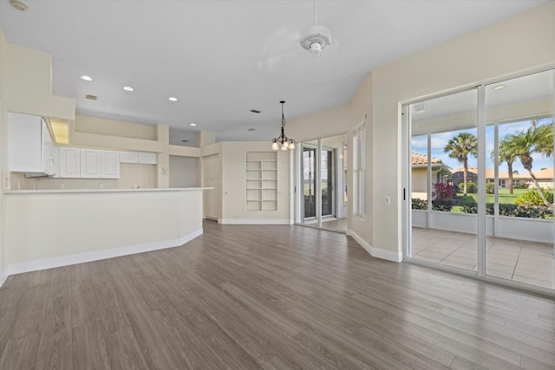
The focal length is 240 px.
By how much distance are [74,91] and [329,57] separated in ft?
16.5

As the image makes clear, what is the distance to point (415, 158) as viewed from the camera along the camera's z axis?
4207 millimetres

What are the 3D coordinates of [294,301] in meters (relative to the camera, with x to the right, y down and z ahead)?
(0.18, 1.21, 2.52)

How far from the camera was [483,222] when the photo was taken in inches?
122

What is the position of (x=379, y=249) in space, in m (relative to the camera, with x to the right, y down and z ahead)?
(1.69, 1.08, 3.99)

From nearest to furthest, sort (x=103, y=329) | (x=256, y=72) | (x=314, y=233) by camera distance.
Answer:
(x=103, y=329) < (x=256, y=72) < (x=314, y=233)

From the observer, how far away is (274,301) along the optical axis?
250cm

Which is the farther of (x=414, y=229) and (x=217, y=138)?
(x=217, y=138)

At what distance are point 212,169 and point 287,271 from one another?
5.75m

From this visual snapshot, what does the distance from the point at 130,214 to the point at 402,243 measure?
462 cm

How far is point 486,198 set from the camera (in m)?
3.17

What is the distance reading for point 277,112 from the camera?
6.49 m

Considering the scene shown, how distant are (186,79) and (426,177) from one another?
16.4ft

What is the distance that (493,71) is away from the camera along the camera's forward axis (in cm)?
290

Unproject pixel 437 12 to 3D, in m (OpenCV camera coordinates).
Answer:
(1.77, -1.91, 2.67)

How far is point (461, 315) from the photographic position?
7.27ft

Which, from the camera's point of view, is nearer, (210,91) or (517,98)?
(517,98)

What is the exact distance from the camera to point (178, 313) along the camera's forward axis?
2.29 m

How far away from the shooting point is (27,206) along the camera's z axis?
3400 millimetres

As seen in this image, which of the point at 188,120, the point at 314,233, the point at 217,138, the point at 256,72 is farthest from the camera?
the point at 217,138

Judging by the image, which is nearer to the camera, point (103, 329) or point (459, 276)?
point (103, 329)

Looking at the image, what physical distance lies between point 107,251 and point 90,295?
155 centimetres

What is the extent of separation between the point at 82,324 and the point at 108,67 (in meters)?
3.77
